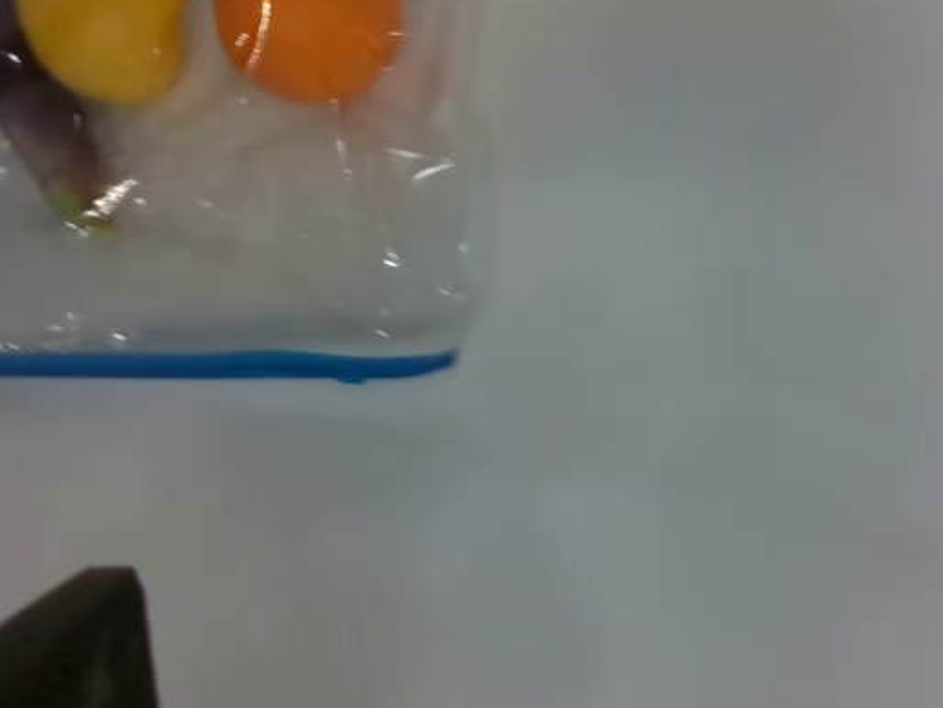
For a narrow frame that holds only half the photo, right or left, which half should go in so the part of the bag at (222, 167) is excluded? Right
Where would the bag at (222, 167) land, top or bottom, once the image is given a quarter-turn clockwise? Top
